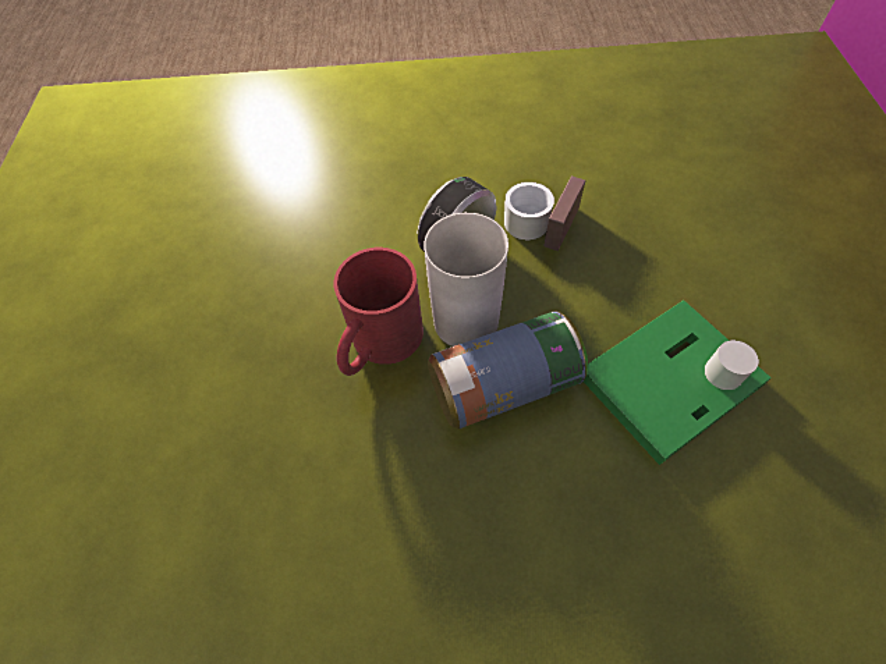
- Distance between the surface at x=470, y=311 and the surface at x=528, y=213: 19 cm
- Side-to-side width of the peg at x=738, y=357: 3 cm
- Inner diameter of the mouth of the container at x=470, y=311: 6 cm
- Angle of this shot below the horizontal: 59°
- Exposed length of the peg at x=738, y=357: 3 cm
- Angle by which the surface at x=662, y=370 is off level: 0°
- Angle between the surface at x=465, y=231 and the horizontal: 90°
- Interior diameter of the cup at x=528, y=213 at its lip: 4 cm
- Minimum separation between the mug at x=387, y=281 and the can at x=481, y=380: 3 cm
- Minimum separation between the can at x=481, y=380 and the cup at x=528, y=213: 12 cm
